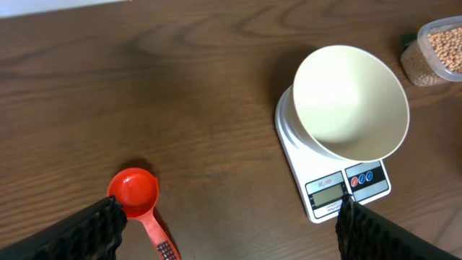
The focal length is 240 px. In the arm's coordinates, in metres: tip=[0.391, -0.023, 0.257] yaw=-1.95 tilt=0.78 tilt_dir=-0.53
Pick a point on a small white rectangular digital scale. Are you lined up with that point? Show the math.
Small white rectangular digital scale: pixel (329, 178)
Where the gripper would land, going straight down: (206, 208)
Error right in the picture ≈ 0.187 m
Error up in the picture ≈ 0.044 m
Picture right, in the arm's axes = (cos(yaw), sin(yaw)) = (cos(-1.95), sin(-1.95)) = (-0.370, -0.929)
Picture up, in the arm's axes = (-sin(yaw), cos(yaw)) = (0.929, -0.370)
Move = error right × picture right + error up × picture up = 0.187 × (-0.370, -0.929) + 0.044 × (0.929, -0.370) = (-0.028, -0.190) m
Target = tip + move = (0.391, -0.023) + (-0.028, -0.190) = (0.363, -0.213) m
Distance to move = √((-0.028)² + (-0.190)²) = 0.192 m
Lined up (within 0.02 m)? 0.192 ≥ 0.02, so no
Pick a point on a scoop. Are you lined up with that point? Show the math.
Scoop: pixel (133, 187)
Where the gripper would land, going straight down: (206, 208)
Error right in the picture ≈ -0.101 m
Error up in the picture ≈ 0.027 m
Picture right, in the arm's axes = (cos(yaw), sin(yaw)) = (cos(-1.95), sin(-1.95)) = (-0.370, -0.929)
Picture up, in the arm's axes = (-sin(yaw), cos(yaw)) = (0.929, -0.370)
Move = error right × picture right + error up × picture up = -0.101 × (-0.370, -0.929) + 0.027 × (0.929, -0.370) = (0.062, 0.084) m
Target = tip + move = (0.391, -0.023) + (0.062, 0.084) = (0.453, 0.061) m
Distance to move = √(0.062² + 0.084²) = 0.104 m
Lined up (within 0.02 m)? 0.104 ≥ 0.02, so no
